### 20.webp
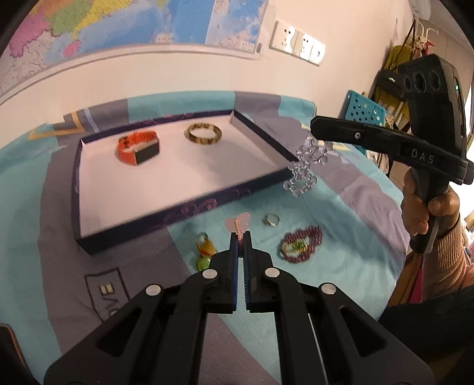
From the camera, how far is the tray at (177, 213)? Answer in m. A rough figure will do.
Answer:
0.17 meters.
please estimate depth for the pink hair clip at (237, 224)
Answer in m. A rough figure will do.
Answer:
0.14 meters.
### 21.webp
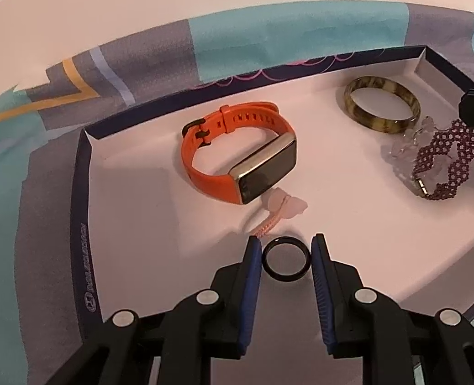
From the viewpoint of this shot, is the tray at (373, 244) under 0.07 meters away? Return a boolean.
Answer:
False
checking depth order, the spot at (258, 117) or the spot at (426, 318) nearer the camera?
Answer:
The spot at (426, 318).
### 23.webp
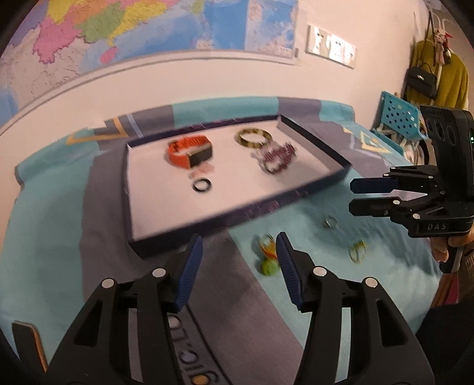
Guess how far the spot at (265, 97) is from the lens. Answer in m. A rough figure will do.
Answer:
0.40 meters.
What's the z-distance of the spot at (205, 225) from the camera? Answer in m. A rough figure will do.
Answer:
0.15 meters.
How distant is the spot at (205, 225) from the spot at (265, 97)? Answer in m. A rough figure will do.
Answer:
0.37 meters.
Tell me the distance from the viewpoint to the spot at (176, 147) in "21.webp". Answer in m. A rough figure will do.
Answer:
0.18 meters.
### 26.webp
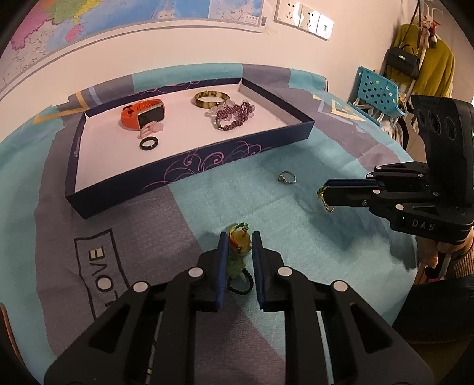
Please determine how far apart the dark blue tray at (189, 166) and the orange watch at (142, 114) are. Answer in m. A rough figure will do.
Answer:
0.11 meters.
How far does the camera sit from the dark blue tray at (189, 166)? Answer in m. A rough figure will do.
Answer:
0.16 meters.
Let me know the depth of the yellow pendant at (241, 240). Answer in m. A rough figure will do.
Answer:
0.13 meters.
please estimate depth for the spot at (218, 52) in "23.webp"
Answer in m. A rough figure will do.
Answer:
0.29 meters.
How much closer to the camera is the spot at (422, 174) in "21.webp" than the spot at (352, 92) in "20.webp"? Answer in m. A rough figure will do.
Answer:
0.55 meters.
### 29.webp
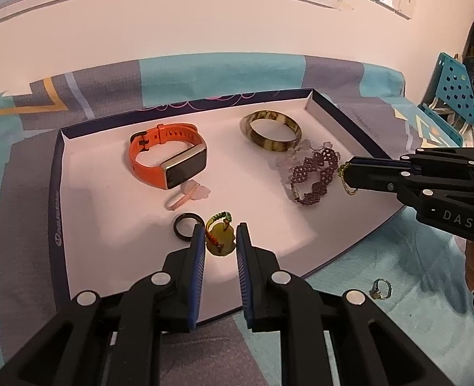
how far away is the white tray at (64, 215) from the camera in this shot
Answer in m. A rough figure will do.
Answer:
0.14 meters.
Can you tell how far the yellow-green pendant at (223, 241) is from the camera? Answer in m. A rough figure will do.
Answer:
0.13 meters.
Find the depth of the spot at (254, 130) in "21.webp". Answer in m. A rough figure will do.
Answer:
0.18 meters.
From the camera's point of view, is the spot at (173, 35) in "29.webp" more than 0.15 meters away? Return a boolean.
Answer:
True
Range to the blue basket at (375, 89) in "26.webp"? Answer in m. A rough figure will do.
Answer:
0.57 meters.
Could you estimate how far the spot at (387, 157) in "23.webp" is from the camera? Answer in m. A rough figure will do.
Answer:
0.34 meters.
